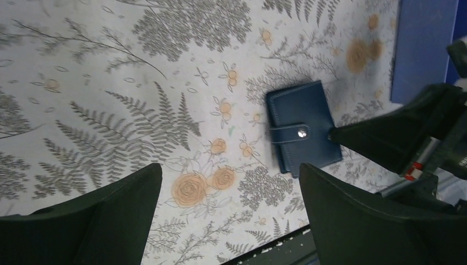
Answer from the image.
The gripper stays where it is. In which sideways direction in the picture should the card holder located at (299, 114) be moved to line up with it? Return JSON.
=> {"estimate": "left"}
Toward which side of the frame must the floral cloth located at (136, 78) be moved to get to the card holder located at (299, 114)? Say left or right. Return JSON.
=> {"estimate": "right"}
